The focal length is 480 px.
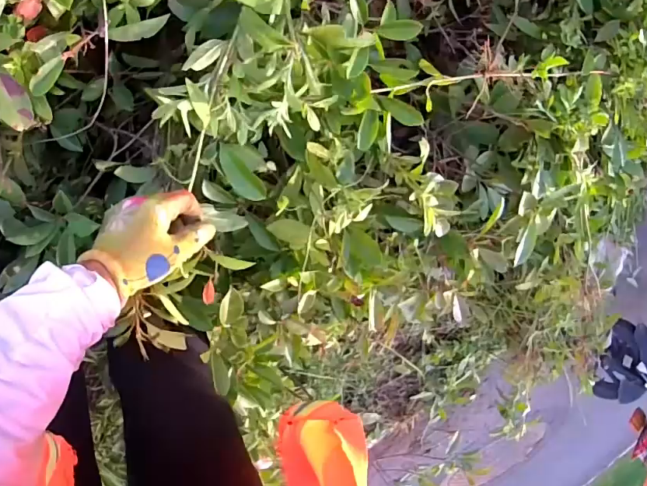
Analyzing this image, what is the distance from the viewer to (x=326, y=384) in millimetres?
1196

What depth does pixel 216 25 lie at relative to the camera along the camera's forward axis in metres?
0.42

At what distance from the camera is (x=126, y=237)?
385mm

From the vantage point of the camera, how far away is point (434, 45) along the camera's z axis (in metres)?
0.84

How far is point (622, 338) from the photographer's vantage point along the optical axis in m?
1.67

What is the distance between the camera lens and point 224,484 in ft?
1.58

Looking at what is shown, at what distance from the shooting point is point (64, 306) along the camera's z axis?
1.079ft

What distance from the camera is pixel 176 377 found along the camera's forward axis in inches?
19.39
